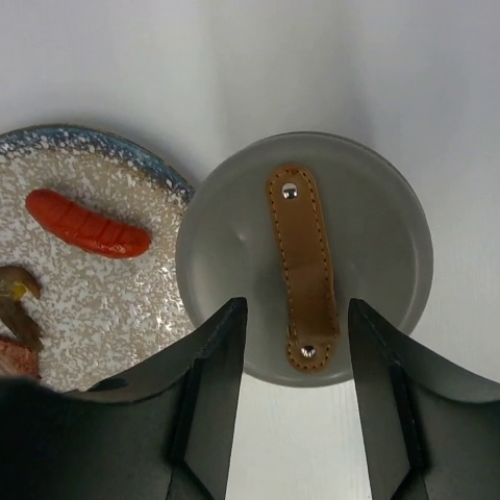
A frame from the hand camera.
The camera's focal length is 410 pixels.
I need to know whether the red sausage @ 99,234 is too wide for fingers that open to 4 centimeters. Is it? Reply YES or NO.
NO
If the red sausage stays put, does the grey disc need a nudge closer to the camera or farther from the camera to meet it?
farther
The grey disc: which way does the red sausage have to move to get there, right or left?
right
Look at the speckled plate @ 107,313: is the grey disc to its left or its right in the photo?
right
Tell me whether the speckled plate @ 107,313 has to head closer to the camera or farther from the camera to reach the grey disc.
closer
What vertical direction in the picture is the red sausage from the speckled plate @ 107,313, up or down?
up
